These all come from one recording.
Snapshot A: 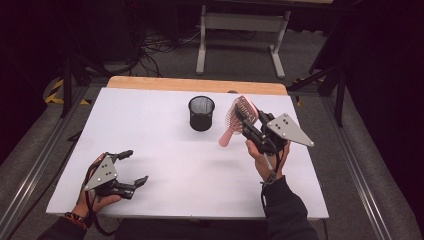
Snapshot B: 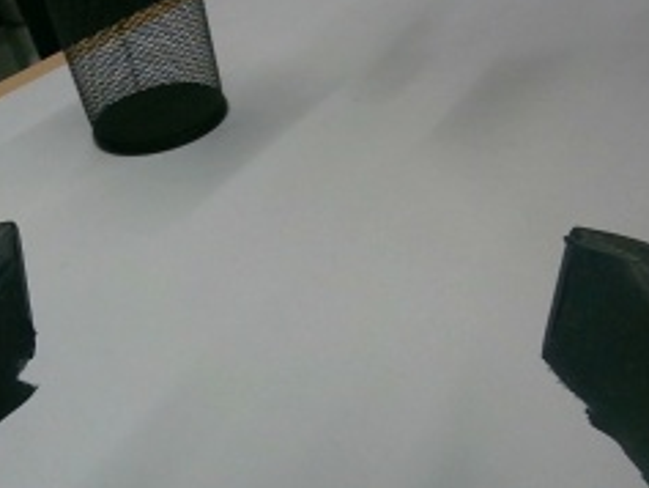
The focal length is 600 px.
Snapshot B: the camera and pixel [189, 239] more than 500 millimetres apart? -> nope
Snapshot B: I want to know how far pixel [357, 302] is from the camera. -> 217 millimetres
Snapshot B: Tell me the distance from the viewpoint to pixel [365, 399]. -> 182 millimetres
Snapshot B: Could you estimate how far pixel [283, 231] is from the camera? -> 256 millimetres
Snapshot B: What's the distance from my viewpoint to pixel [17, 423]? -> 183 millimetres
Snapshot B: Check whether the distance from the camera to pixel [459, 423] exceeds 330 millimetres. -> nope
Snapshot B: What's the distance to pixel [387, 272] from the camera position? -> 229 millimetres
